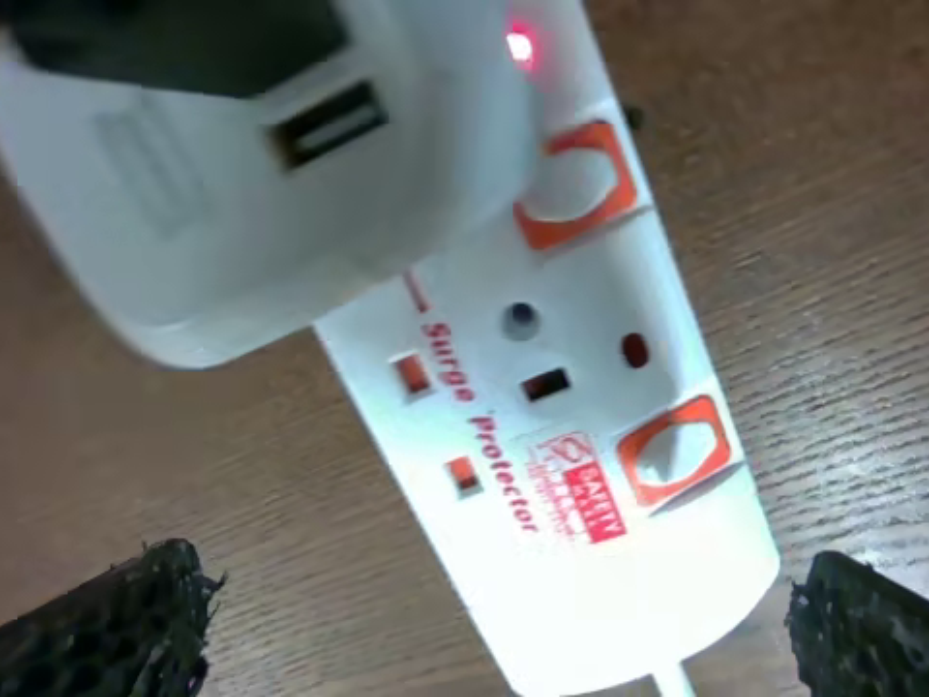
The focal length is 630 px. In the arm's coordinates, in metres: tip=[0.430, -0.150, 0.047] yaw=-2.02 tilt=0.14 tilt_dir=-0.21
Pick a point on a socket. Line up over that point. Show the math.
Socket: at (552, 390)
Going straight down, the gripper lands at: (512, 485)
Gap right in the image ≈ 0.007 m
Gap up in the image ≈ 0.019 m
Image right, in the arm's axes = (cos(yaw), sin(yaw)) = (cos(-2.02), sin(-2.02)) = (-0.434, -0.901)
Image up, in the arm's axes = (-sin(yaw), cos(yaw)) = (0.901, -0.434)
Move = gap right × image right + gap up × image up = 0.007 × (-0.434, -0.901) + 0.019 × (0.901, -0.434) = (0.014, -0.015) m
New position = tip + move = (0.430, -0.150) + (0.014, -0.015) = (0.444, -0.165) m
Length of the move = √(0.014² + (-0.015)²) = 0.021 m
Already lined up (within 0.02 m)? 0.021 ≥ 0.02, so no
